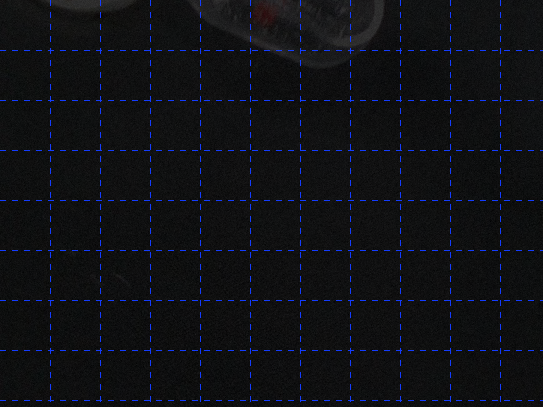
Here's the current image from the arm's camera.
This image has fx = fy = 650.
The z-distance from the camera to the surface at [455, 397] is 16.8 centimeters.
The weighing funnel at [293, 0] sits 19.4 centimeters from the camera.
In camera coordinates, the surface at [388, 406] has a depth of 16.5 centimeters.
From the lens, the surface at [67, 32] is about 19.0 centimeters away.
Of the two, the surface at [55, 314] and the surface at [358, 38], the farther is the surface at [358, 38].
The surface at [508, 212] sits 18.9 centimeters from the camera.
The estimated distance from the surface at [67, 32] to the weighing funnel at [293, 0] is 6.6 centimeters.
